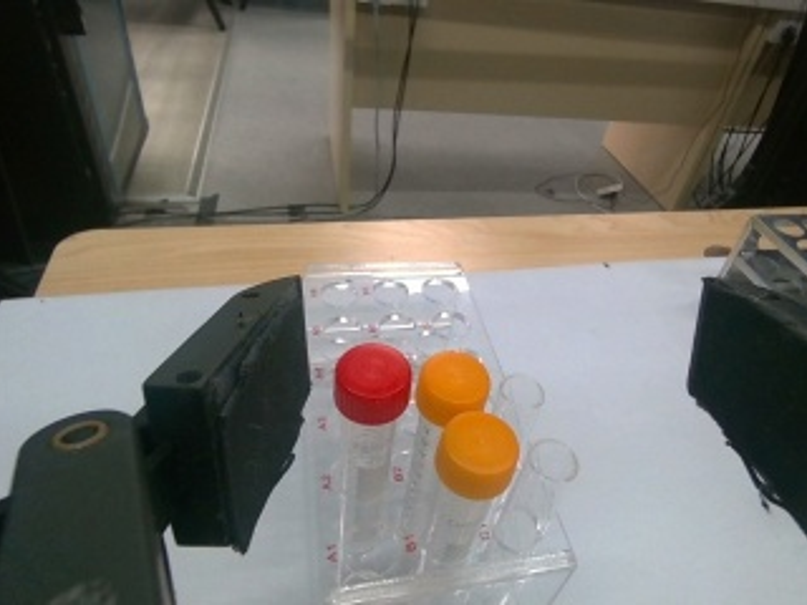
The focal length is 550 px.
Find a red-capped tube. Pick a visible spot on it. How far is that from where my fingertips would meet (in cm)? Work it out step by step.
Where the fingertips would meet: pixel (491, 312), depth: about 11.2 cm
Red-capped tube: pixel (371, 381), depth: about 14.6 cm
Forward = object depth - fingertip depth = 14.6 - 11.2 = 3.4 cm
Right of the fingertips: about -2.9 cm
Down from the fingertips: about 1.9 cm
Distance = sqrt(forward^2 + right^2 + down^2) = sqrt(3.4^2 + (-2.9)^2 + 1.9^2) = 4.9 cm
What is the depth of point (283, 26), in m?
3.067
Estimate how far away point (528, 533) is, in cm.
17.7
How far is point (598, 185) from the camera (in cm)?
205.7
